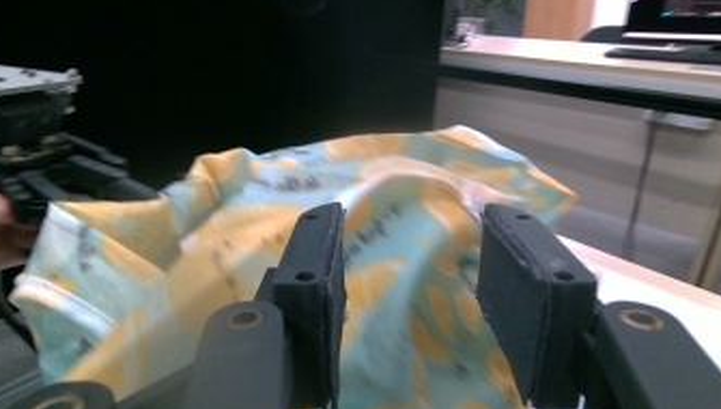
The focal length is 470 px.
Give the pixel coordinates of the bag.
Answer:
[272, 246]

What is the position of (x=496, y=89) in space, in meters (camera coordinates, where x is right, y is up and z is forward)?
(0.502, 0.425, 1.722)

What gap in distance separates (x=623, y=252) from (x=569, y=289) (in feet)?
5.66

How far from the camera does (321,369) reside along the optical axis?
80 millimetres

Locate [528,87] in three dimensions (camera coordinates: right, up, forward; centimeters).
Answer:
(47.2, 33.0, 130.6)

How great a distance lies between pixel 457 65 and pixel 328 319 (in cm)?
150.4

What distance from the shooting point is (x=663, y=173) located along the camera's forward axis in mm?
1396

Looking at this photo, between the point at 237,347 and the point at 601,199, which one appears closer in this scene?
the point at 237,347

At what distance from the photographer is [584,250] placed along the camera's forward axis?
1.957 ft

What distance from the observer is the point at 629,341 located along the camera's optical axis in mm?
65

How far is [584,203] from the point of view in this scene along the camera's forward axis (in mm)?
1604

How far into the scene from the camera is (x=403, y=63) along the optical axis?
1.57 metres

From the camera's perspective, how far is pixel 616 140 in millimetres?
1459

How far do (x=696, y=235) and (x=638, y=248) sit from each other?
17.4 cm

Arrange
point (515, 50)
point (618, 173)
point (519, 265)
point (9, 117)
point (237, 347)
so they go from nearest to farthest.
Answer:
point (237, 347) → point (519, 265) → point (9, 117) → point (618, 173) → point (515, 50)

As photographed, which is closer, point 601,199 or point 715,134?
point 715,134

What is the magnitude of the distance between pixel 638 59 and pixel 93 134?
1633 millimetres

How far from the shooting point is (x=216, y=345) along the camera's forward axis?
6.6 cm
